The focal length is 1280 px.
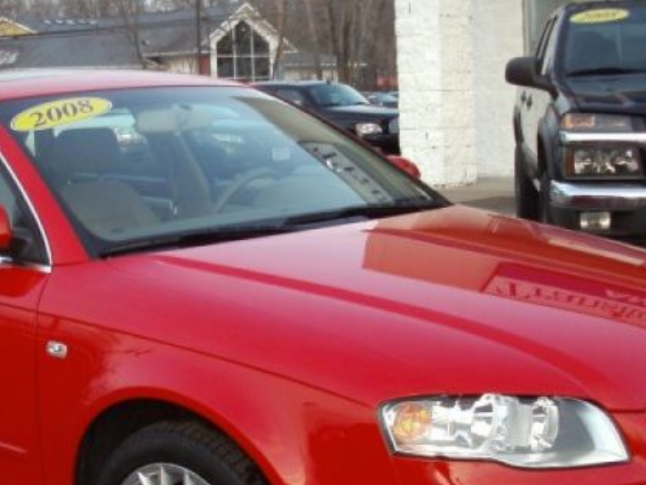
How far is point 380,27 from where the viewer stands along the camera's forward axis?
132 feet

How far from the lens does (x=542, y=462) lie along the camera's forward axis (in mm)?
2841

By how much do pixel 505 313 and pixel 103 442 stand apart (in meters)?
1.11

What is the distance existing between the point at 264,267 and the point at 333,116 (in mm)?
14811

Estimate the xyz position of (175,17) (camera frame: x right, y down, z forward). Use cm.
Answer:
(-651, -993, 5654)

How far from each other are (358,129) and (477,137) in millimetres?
2343

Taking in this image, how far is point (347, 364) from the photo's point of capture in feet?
9.58

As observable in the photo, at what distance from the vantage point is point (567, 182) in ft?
24.3

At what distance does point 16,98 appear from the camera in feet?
13.5

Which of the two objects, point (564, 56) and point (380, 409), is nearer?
point (380, 409)

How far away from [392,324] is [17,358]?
1.13 m

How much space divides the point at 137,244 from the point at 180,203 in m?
0.37

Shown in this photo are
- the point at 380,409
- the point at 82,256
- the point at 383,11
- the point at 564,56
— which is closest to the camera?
the point at 380,409

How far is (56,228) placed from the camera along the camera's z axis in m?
3.63

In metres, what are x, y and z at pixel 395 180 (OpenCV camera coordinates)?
(0.26, -0.22, 4.65)

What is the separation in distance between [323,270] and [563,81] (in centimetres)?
496

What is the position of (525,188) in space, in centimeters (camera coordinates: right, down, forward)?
(145, -39, 936)

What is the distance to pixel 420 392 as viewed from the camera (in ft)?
9.33

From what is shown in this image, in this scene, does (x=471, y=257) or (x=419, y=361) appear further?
(x=471, y=257)

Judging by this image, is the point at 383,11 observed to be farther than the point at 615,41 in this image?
Yes

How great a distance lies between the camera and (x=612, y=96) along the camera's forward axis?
7485 mm

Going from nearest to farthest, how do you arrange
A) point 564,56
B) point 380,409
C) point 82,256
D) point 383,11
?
point 380,409, point 82,256, point 564,56, point 383,11

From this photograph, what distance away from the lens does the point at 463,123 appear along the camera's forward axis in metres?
14.9
